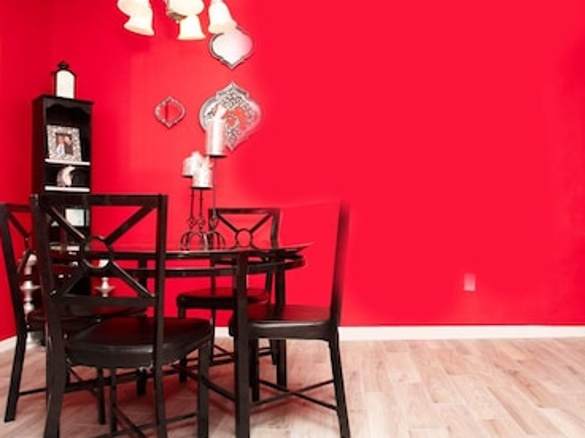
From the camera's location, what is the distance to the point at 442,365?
2883mm

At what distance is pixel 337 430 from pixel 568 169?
284 centimetres

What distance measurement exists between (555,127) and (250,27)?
2.54 meters

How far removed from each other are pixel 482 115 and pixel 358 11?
1.28 meters

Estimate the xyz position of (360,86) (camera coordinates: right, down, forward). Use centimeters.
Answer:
(55, -105, 376)

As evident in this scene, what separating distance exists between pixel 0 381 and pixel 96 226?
58.8 inches

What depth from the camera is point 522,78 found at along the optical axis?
3635 millimetres

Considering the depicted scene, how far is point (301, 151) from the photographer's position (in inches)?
150

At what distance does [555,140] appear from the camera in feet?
11.8

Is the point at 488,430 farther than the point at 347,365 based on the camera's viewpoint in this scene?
No

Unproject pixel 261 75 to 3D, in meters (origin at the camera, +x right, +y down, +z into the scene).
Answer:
(-0.23, -1.15, 3.84)

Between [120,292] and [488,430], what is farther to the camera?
[120,292]

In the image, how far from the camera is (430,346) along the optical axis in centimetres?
335

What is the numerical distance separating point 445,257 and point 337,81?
163 cm

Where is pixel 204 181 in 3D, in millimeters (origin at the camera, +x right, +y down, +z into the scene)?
(-385, -166, 2167)

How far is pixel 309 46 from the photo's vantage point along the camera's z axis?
3816 mm

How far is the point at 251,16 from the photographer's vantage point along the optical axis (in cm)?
385

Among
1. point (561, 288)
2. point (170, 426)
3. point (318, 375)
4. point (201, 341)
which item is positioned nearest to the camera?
point (201, 341)

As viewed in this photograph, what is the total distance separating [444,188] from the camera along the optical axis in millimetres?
3667

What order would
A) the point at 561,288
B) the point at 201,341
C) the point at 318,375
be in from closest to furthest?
the point at 201,341 → the point at 318,375 → the point at 561,288

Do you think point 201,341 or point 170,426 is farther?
point 170,426

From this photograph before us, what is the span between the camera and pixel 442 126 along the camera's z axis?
12.1ft

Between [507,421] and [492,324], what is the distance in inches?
65.7
